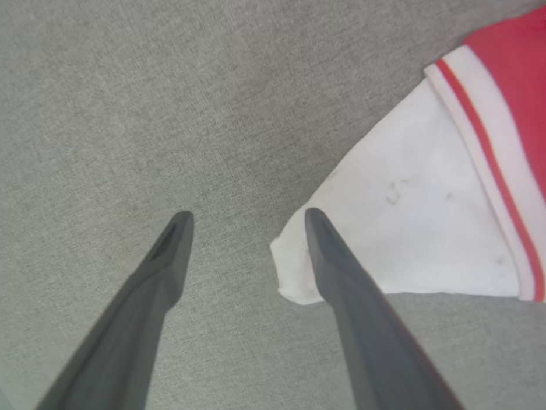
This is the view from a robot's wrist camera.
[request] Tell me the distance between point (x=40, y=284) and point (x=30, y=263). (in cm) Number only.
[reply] 1.6
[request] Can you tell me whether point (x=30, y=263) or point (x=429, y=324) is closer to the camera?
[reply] point (x=429, y=324)
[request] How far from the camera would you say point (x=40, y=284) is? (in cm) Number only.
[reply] 18.3
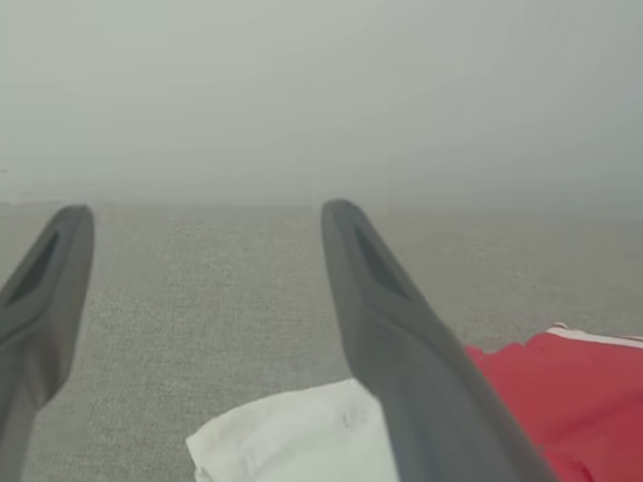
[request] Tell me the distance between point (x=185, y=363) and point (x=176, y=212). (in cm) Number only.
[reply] 17.5
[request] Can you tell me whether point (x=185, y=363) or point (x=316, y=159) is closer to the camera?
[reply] point (x=185, y=363)
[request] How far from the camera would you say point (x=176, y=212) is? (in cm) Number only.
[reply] 45.2
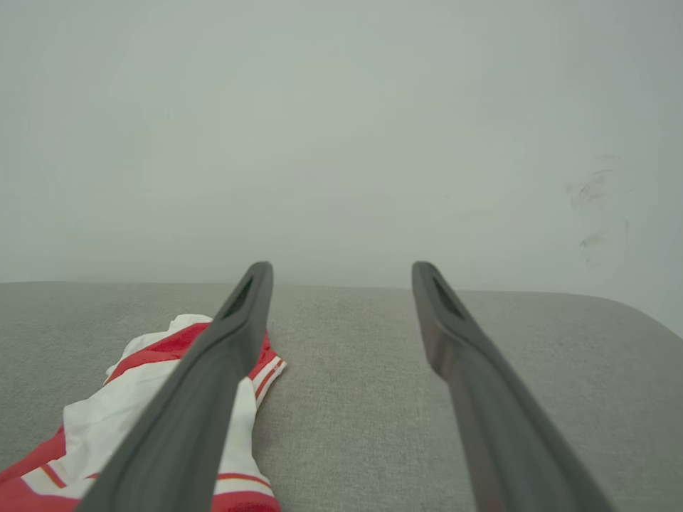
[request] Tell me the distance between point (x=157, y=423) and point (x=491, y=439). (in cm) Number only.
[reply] 5.9
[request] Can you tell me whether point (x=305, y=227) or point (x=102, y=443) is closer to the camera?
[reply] point (x=102, y=443)
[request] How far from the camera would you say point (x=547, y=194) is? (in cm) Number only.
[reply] 60.1
